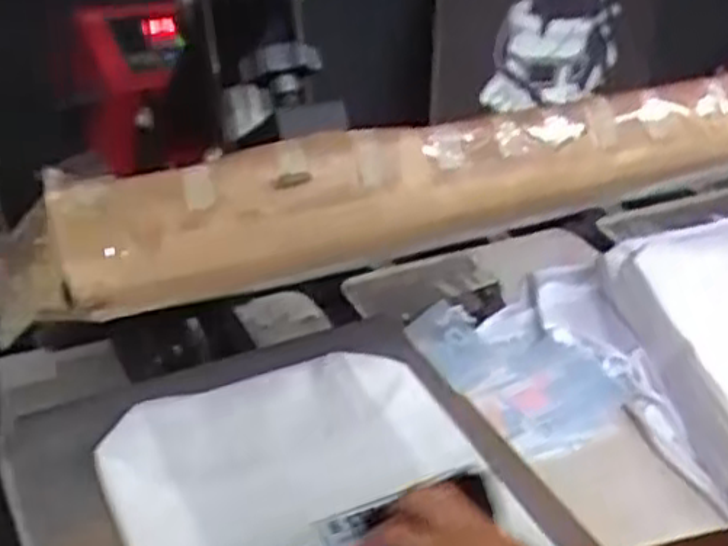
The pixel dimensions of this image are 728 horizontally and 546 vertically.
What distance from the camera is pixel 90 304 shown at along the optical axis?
0.321 meters

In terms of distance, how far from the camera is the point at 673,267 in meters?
1.172

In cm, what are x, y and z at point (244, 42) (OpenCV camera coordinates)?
(-7.8, -15.1, 58.4)

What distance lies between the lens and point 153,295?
0.337 m

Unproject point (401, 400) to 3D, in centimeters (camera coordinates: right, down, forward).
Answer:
(3.5, 11.6, 81.1)

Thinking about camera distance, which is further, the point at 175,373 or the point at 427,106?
the point at 427,106

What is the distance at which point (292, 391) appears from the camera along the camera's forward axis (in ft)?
2.675

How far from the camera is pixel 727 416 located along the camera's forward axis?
0.997 metres

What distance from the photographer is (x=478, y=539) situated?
64.6 centimetres

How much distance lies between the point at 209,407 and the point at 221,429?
0.028 metres

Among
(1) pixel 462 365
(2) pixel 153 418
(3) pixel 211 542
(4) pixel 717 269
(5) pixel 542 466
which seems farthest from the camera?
(4) pixel 717 269

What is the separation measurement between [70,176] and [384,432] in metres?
0.500

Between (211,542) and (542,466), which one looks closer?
(211,542)

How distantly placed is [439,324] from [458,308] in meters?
0.033

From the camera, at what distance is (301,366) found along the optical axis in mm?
841

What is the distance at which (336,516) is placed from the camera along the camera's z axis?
27.46 inches

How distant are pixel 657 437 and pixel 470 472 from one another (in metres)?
0.359

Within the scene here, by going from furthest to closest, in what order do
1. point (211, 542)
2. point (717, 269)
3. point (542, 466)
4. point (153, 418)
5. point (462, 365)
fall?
1. point (717, 269)
2. point (462, 365)
3. point (542, 466)
4. point (153, 418)
5. point (211, 542)

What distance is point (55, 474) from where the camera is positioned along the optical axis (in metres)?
0.782

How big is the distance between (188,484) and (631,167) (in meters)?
0.440

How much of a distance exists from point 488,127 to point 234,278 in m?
0.134

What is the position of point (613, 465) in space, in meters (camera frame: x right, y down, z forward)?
(0.274, 0.211, 0.974)
